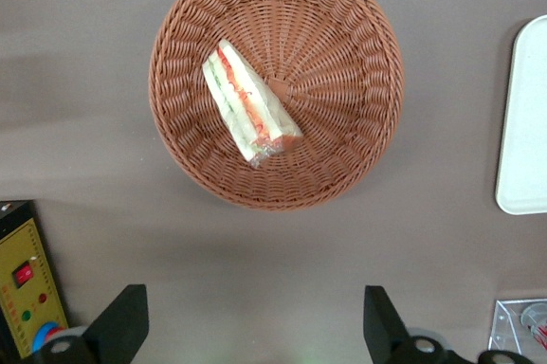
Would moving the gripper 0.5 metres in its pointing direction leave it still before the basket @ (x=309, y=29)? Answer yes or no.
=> No
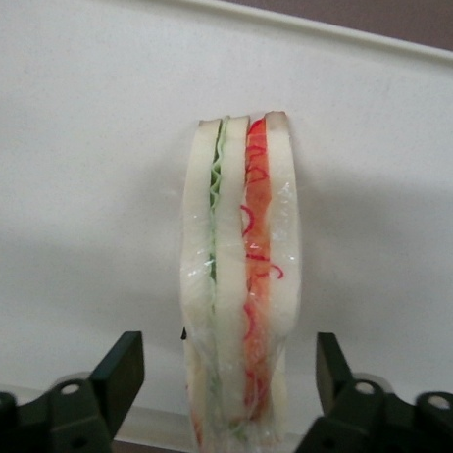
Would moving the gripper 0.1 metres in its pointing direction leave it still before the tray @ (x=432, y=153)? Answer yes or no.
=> No
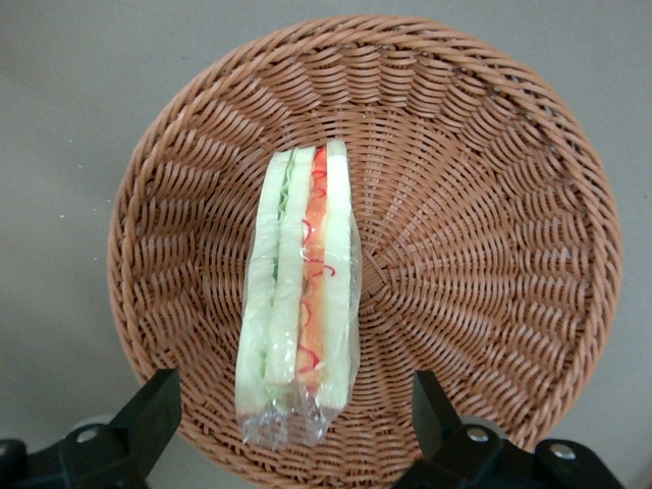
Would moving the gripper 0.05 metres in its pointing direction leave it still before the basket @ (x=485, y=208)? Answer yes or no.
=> Yes
